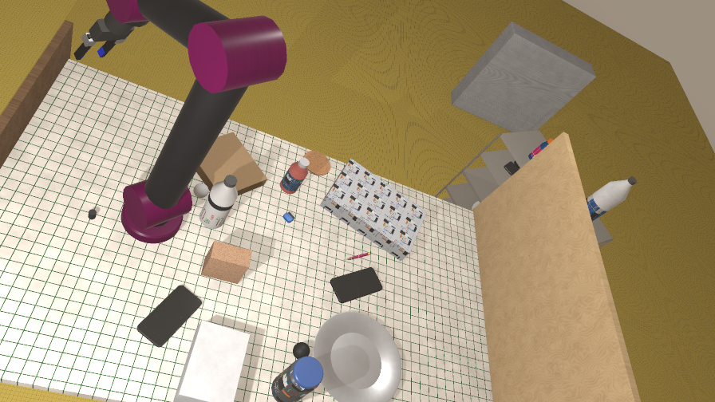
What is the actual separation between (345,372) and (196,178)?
665 mm

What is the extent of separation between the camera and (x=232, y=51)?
0.811 meters

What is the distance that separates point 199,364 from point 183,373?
0.037 meters

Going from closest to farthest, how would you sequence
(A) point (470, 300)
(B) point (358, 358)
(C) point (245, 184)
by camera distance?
(B) point (358, 358), (C) point (245, 184), (A) point (470, 300)

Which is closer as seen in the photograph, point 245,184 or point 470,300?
point 245,184

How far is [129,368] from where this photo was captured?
1.142m

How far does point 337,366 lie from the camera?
1367 millimetres

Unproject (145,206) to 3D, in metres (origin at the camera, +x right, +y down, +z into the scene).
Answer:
(-0.483, 0.014, 1.211)

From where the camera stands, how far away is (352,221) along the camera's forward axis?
5.337ft

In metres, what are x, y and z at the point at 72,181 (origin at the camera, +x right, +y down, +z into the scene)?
(-0.704, -0.048, 1.310)

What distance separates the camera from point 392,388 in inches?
54.88

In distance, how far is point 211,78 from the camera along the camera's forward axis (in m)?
0.850

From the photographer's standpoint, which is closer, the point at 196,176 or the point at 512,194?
the point at 196,176

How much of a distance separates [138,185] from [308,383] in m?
0.596

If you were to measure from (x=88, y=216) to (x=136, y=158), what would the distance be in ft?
0.733

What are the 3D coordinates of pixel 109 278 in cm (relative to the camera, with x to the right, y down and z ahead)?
(-57.2, 18.0, 122.5)

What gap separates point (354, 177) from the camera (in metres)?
1.690

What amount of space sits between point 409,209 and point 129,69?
1.580m

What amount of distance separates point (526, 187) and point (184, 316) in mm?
1108

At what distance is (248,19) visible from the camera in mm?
865

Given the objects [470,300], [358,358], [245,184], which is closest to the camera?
[358,358]

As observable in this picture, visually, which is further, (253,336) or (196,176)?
(196,176)

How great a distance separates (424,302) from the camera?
1.619 meters
